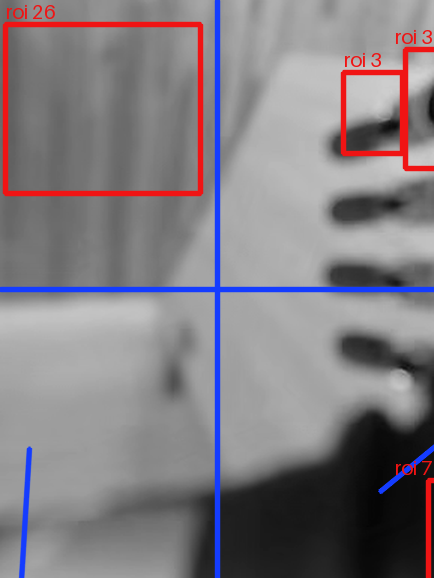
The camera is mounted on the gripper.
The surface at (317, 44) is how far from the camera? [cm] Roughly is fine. approx. 59 cm
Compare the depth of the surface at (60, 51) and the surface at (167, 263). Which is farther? the surface at (167, 263)
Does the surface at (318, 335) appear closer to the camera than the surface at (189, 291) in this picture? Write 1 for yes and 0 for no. 1
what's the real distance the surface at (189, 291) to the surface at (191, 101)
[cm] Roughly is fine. approx. 23 cm
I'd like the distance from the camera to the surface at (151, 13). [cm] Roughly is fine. approx. 48 cm
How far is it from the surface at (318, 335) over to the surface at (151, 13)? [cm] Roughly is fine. approx. 38 cm
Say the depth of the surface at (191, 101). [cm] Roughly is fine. approx. 55 cm
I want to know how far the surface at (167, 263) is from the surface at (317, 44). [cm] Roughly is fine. approx. 34 cm
